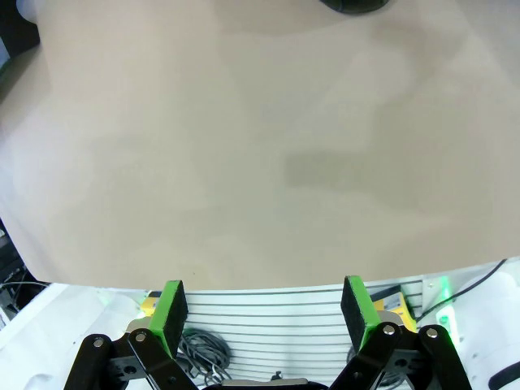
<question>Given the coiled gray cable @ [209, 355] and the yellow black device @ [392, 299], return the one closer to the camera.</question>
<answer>the yellow black device</answer>
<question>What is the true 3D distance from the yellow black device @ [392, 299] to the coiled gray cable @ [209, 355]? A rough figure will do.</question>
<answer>48 centimeters</answer>
